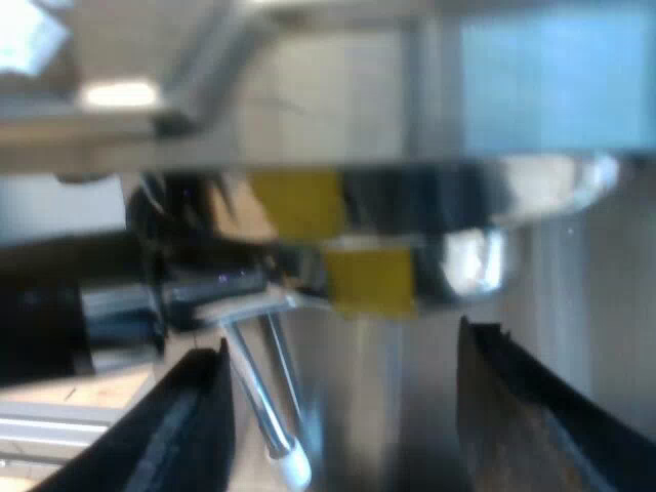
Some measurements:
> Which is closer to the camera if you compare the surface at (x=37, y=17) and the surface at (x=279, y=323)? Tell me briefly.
The surface at (x=37, y=17), it seems.
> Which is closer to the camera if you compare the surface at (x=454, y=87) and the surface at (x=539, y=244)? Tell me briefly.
The surface at (x=454, y=87), it seems.
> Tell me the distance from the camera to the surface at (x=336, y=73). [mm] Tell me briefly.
63 mm, roughly.
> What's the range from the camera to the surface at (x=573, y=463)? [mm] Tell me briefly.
Depth: 74 mm.
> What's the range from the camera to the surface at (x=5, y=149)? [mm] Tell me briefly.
The camera is 74 mm from the surface at (x=5, y=149).
